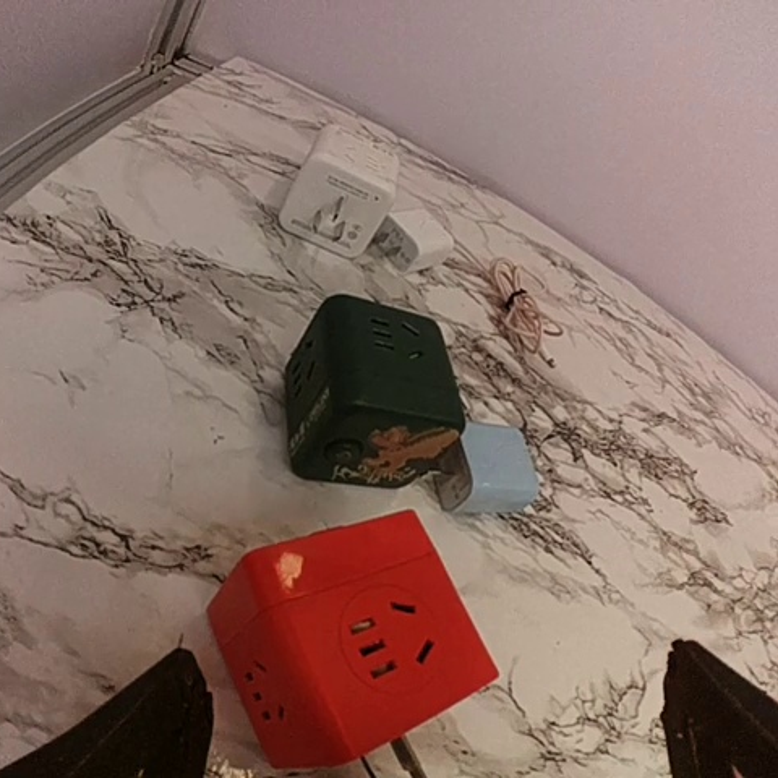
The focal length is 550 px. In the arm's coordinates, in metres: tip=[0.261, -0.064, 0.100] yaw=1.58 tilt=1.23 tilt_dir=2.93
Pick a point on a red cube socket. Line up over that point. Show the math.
Red cube socket: at (346, 632)
Going straight down, the gripper lands at: (350, 711)
Gap right in the image: about -0.003 m
Gap up in the image: about 0.020 m
Image right, in the arm's axes = (cos(yaw), sin(yaw)) = (cos(1.58), sin(1.58)) = (-0.009, 1.000)
Image up, in the arm's axes = (-sin(yaw), cos(yaw)) = (-1.000, -0.009)
Move = gap right * image right + gap up * image up = -0.003 * (-0.009, 1.000) + 0.020 * (-1.000, -0.009) = (-0.020, -0.003) m
Target = tip + move = (0.261, -0.064) + (-0.020, -0.003) = (0.241, -0.067) m
Length of the move = sqrt((-0.020)^2 + (-0.003)^2) = 0.02022 m
Lined up before the move (within 0.02 m)? 0.02022 >= 0.02, so no
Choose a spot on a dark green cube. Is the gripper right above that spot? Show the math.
Dark green cube: at (375, 409)
Going straight down, the gripper lands at: (350, 711)
Gap right in the image: about 0.003 m
Gap up in the image: about 0.103 m
Image right, in the arm's axes = (cos(yaw), sin(yaw)) = (cos(1.58), sin(1.58)) = (-0.009, 1.000)
Image up, in the arm's axes = (-sin(yaw), cos(yaw)) = (-1.000, -0.009)
Move = gap right * image right + gap up * image up = 0.003 * (-0.009, 1.000) + 0.103 * (-1.000, -0.009) = (-0.103, 0.002) m
Target = tip + move = (0.261, -0.064) + (-0.103, 0.002) = (0.158, -0.062) m
Length of the move = sqrt((-0.103)^2 + 0.002^2) = 0.103 m
Lined up (within 0.02 m)? 0.103 >= 0.02, so no
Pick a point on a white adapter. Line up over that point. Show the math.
White adapter: at (342, 190)
Going straight down, the gripper lands at: (350, 711)
Gap right in the image: about -0.026 m
Gap up in the image: about 0.261 m
Image right, in the arm's axes = (cos(yaw), sin(yaw)) = (cos(1.58), sin(1.58)) = (-0.009, 1.000)
Image up, in the arm's axes = (-sin(yaw), cos(yaw)) = (-1.000, -0.009)
Move = gap right * image right + gap up * image up = -0.026 * (-0.009, 1.000) + 0.261 * (-1.000, -0.009) = (-0.261, -0.028) m
Target = tip + move = (0.261, -0.064) + (-0.261, -0.028) = (0.000, -0.092) m
Length of the move = sqrt((-0.261)^2 + (-0.028)^2) = 0.262 m
Lined up before the move (within 0.02 m)? 0.262 >= 0.02, so no
